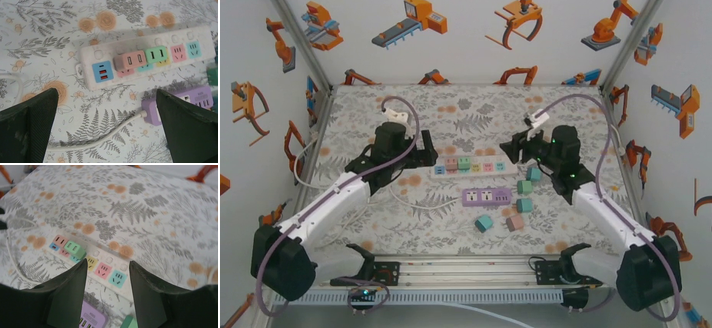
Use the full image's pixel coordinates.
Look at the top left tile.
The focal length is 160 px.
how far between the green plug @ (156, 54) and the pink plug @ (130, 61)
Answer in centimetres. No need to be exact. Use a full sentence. The vector from the green plug @ (156, 54) to the pink plug @ (130, 61) has a length of 5 cm.
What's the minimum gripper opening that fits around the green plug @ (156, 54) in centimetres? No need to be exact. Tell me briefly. The green plug @ (156, 54) is approximately 3 cm in width.
